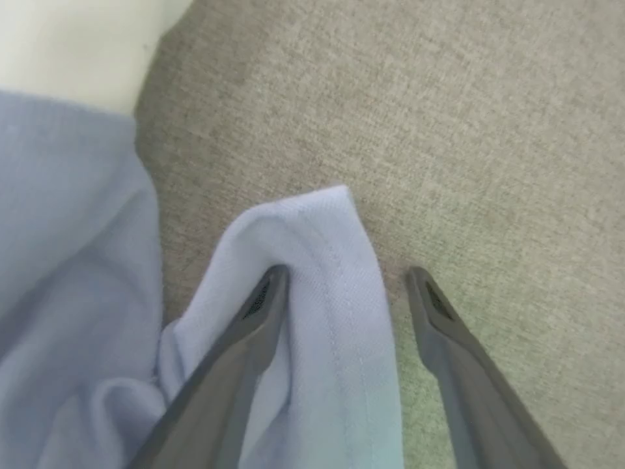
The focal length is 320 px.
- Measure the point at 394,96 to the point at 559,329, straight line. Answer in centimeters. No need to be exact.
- Just about 10 centimeters.
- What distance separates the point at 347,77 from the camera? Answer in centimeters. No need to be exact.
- Maybe 9 centimeters.
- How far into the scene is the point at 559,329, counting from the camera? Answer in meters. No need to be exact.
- About 0.10 meters from the camera.
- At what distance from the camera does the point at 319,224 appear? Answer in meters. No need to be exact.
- Around 0.09 meters.
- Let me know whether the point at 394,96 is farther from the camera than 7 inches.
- No.
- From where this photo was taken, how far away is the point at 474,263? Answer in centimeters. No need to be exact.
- The point at 474,263 sits about 10 centimeters away.
